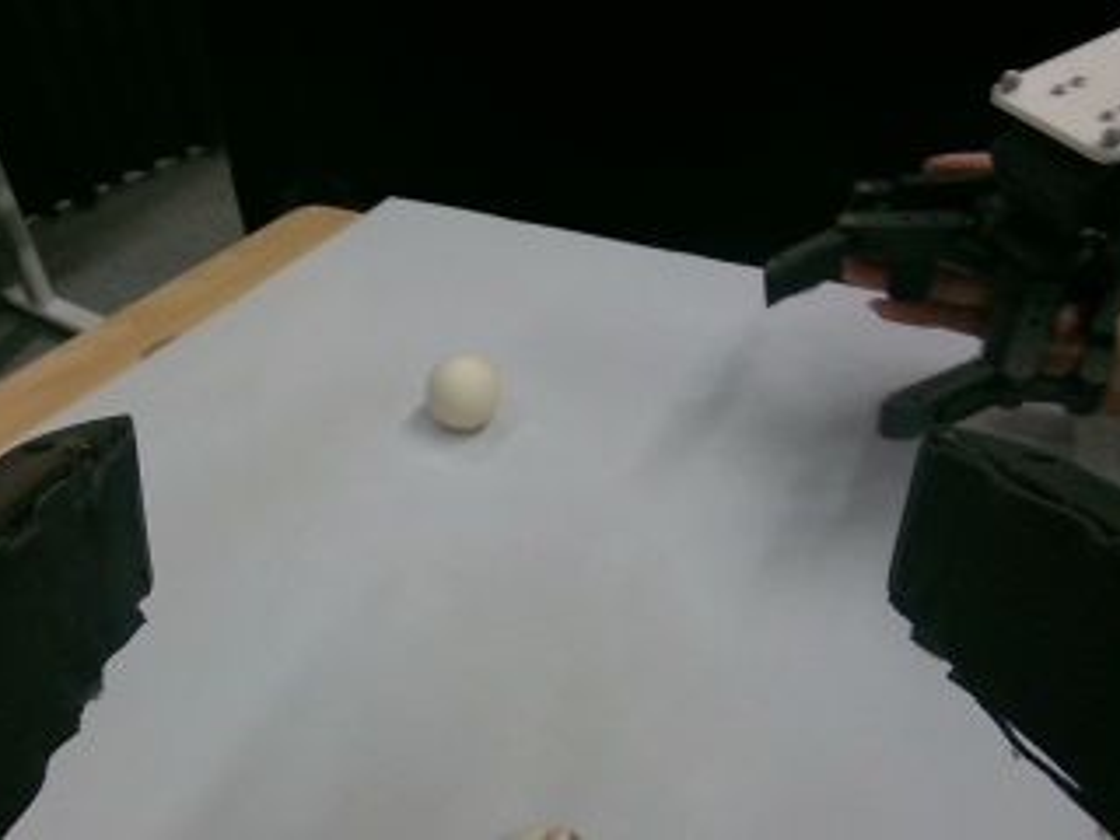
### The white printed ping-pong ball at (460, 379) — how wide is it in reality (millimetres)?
37 mm

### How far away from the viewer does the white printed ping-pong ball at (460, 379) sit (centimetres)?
39.5 cm

